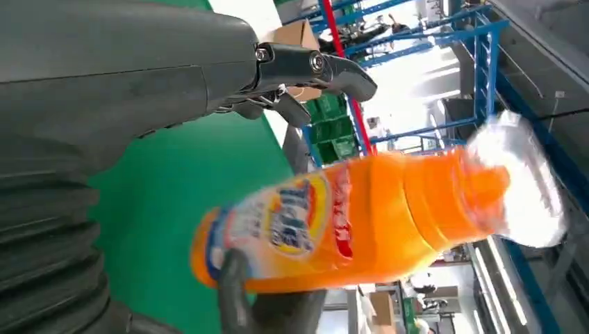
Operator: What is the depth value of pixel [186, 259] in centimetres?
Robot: 46.6 cm.
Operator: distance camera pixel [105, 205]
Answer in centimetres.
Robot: 35.8 cm.
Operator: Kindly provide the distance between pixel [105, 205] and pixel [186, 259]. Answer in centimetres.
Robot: 15.7 cm.
